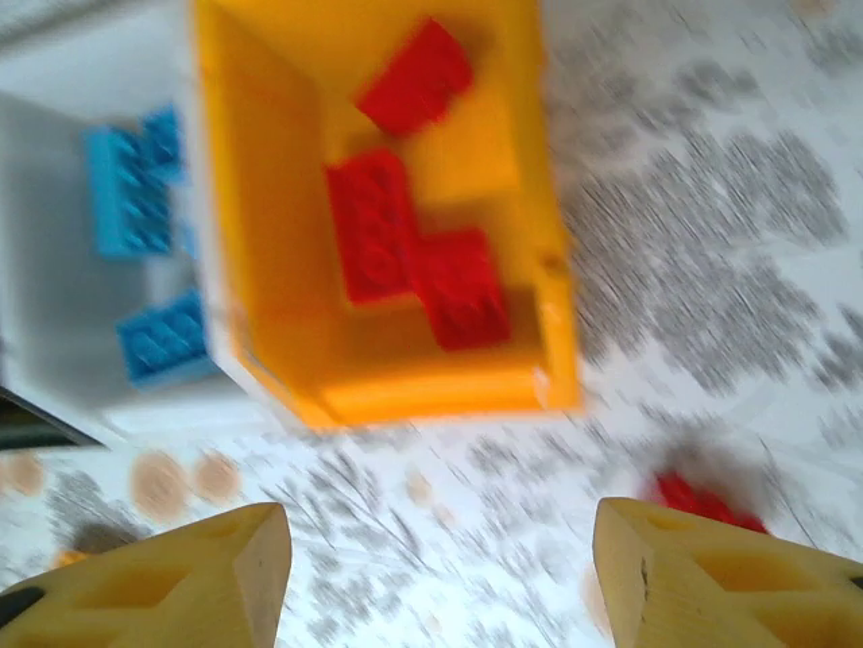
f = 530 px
[request] With depth held fixed, what translation aligns the gripper with the red lego near (429, 70)? Tell me briefly.
[reply] Roughly 0.2 centimetres to the left and 7.5 centimetres up.
[request] In 3D, how far are the fingertips from the blue brick near (163, 340)? Answer in a sentence.
[reply] It's 19.3 centimetres.
[request] what sideways move puts the gripper in line with the rectangular orange-yellow plastic bin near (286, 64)? Tell me briefly.
[reply] 6.6 centimetres to the left, roughly.
[request] you need to point at the rectangular orange-yellow plastic bin - up or down in your camera picture? Tell me briefly.
[reply] Up.
